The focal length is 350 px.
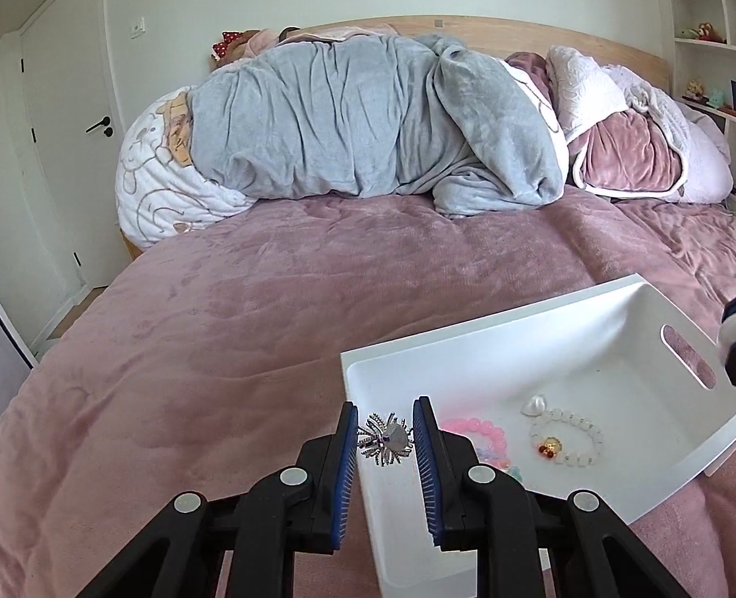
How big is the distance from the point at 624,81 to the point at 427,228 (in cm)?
93.6

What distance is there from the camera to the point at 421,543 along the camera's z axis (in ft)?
0.676

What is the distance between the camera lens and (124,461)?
0.267m

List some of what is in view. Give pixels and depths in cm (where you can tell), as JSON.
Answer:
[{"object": "white bin", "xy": [546, 329], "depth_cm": 25.5}, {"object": "white bead bracelet", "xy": [569, 437]}, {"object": "spiky silver brooch", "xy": [383, 440], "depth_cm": 11.6}, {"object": "bed", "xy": [235, 329], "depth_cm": 44.5}, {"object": "pink bracelet", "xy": [475, 431]}]

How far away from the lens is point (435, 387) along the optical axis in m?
0.269

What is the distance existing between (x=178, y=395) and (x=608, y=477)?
0.443m

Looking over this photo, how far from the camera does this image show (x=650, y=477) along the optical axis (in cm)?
19.1

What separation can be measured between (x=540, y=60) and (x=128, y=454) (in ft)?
3.936

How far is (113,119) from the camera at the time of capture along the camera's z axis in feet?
3.984

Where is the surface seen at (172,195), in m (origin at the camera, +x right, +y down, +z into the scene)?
(-0.447, -0.244, 0.681)

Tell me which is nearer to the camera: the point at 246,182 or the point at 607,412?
the point at 607,412

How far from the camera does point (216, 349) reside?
1.349ft

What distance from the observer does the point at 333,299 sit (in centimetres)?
48.2

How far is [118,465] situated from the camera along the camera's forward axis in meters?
0.262

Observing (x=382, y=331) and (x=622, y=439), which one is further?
(x=382, y=331)

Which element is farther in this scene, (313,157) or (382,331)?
(313,157)

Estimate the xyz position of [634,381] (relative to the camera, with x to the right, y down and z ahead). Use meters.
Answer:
(0.275, 0.080, 0.274)

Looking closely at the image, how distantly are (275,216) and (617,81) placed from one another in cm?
112.0
